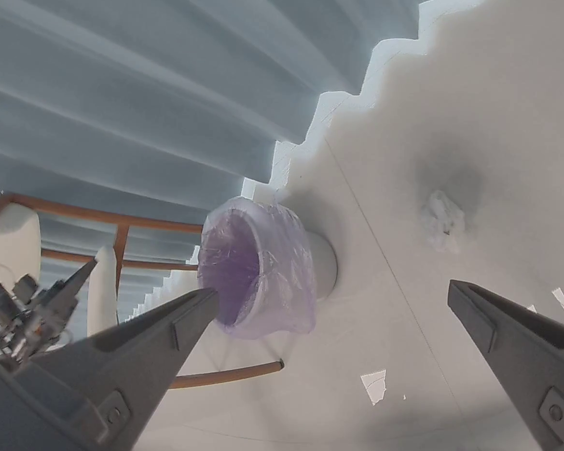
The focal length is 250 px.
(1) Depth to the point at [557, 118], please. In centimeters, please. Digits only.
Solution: 23.1
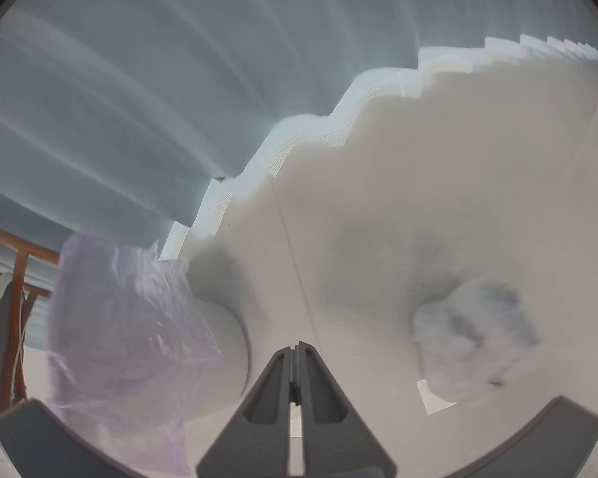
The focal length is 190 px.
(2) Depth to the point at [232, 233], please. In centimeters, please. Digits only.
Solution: 34.4
